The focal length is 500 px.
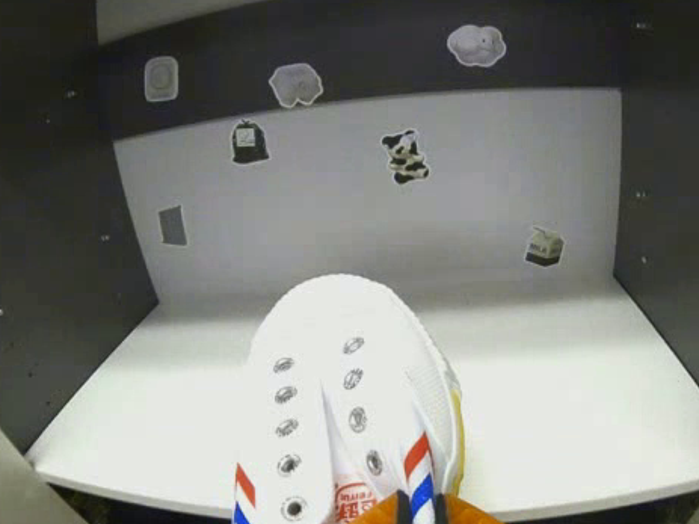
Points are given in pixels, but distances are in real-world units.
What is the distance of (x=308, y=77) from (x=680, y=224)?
324 millimetres

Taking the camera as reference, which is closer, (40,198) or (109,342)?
(40,198)

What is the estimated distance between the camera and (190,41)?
0.37m

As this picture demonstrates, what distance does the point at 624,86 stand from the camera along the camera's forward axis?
33.8 centimetres

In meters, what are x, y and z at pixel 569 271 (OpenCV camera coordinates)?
(0.216, 0.010, 0.435)

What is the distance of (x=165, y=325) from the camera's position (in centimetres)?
45.9

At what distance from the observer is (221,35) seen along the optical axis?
0.37 m

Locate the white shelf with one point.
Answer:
(563,408)

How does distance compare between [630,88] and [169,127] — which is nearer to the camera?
[630,88]

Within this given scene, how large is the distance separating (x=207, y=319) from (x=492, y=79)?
36.6 centimetres

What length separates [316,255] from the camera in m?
0.46

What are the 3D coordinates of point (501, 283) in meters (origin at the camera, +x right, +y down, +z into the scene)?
(0.148, 0.023, 0.447)

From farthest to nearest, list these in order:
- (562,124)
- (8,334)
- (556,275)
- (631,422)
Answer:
(556,275) → (562,124) → (8,334) → (631,422)

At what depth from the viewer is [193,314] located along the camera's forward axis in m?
0.47

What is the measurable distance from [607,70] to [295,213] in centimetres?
31.9

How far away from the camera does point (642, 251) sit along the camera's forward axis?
352 mm

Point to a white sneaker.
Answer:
(347, 376)

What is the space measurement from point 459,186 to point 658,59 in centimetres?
21.1

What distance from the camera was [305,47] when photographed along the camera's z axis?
0.37 m
